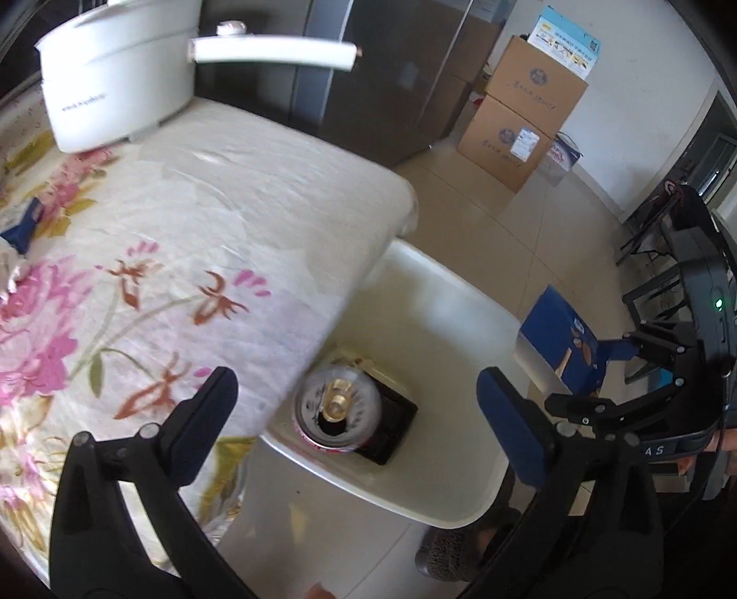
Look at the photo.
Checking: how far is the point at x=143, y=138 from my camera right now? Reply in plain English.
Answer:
8.7 in or so.
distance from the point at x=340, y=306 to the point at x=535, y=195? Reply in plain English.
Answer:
My estimate is 52.9 in.
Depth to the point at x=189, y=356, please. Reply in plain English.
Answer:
About 5.1 in from the camera.
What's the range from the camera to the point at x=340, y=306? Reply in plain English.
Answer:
Looks like 6.8 in.
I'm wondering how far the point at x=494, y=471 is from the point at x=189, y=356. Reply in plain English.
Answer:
Approximately 9.7 in.
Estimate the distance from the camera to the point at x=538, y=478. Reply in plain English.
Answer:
The camera is 2.1 in from the point at x=538, y=478.
